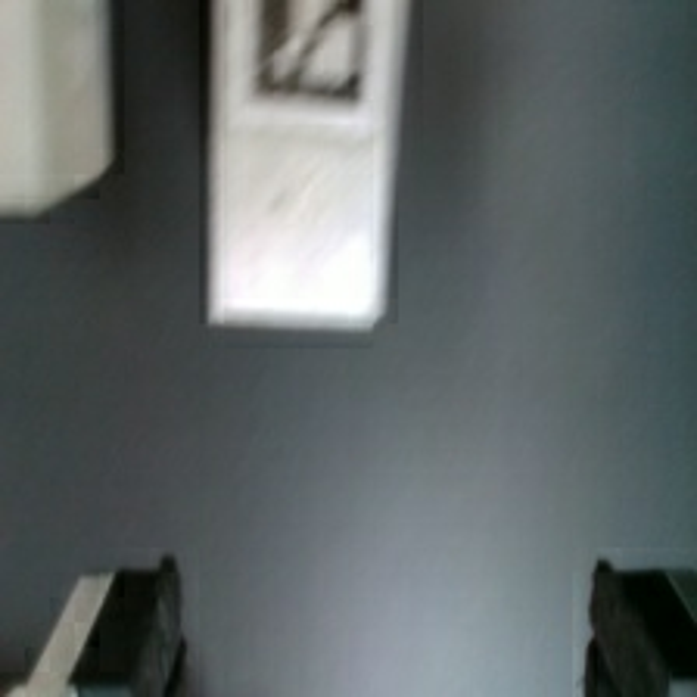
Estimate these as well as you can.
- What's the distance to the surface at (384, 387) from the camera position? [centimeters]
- That's 12.7 cm.
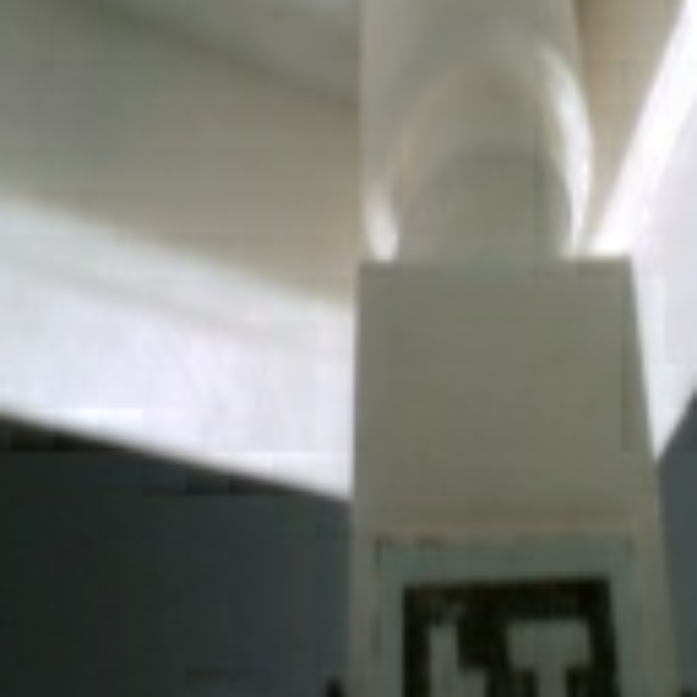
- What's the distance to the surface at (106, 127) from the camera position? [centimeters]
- That's 13.0 cm.
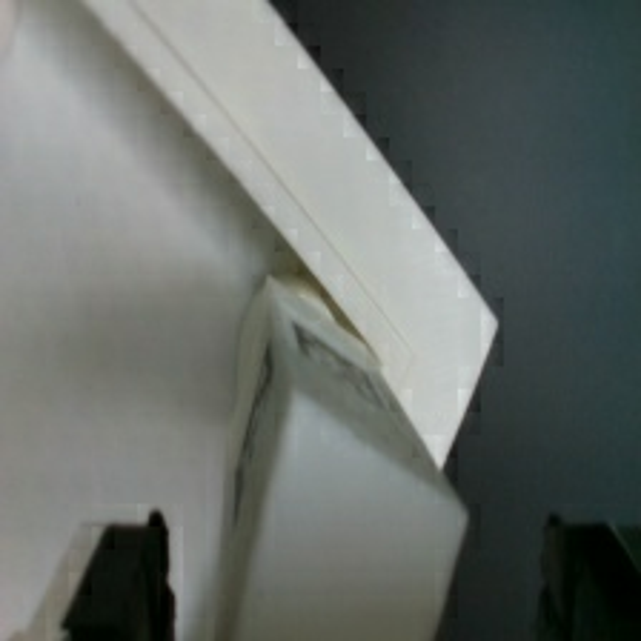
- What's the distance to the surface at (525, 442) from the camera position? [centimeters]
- That's 17.7 cm.
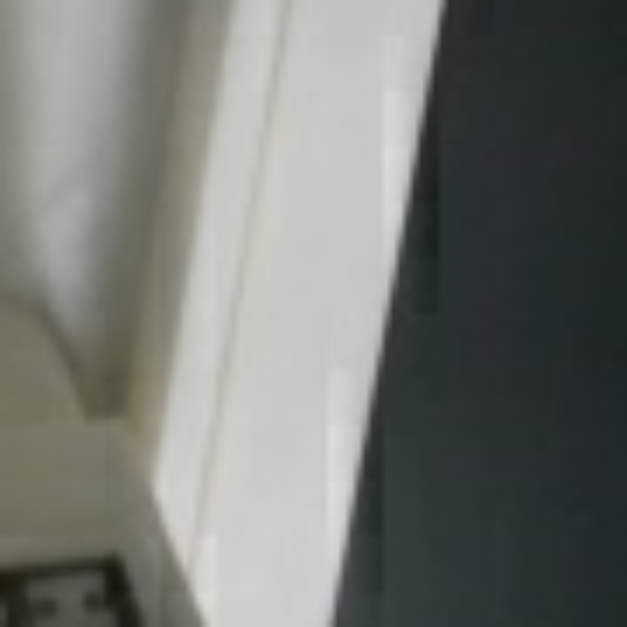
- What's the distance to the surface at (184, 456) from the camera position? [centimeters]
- That's 14.2 cm.
